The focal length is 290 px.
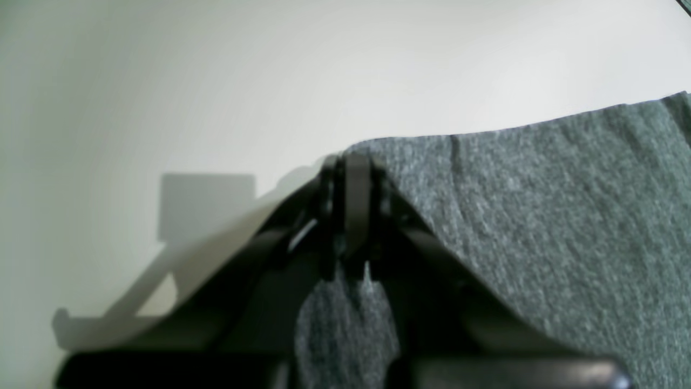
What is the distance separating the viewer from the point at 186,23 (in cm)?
16.2

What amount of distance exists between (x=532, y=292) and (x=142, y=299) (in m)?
0.171

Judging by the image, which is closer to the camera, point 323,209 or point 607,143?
point 323,209

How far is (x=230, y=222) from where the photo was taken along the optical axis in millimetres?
132

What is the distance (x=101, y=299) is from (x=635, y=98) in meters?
0.301

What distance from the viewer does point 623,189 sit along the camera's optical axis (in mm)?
159

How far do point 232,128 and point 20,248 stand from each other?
10.2 cm

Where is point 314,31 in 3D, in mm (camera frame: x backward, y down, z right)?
(-168, -96, -21)

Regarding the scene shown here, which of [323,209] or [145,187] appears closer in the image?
[323,209]

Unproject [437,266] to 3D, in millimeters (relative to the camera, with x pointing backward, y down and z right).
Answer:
(-67, 16, 19)

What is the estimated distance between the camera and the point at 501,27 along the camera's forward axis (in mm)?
182

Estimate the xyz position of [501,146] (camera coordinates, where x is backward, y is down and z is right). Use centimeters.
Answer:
(-16.0, -2.8, 8.2)

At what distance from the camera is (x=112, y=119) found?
0.466 feet

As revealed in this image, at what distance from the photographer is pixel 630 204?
0.513 ft

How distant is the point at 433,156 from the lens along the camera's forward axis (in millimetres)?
152

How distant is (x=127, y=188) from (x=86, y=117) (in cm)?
4.5

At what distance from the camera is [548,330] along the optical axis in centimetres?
13.1

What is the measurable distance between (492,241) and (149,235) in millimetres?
158

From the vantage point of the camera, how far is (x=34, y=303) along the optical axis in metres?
0.116

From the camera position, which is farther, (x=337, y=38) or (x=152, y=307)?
(x=337, y=38)

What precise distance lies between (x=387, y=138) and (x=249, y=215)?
0.078 meters
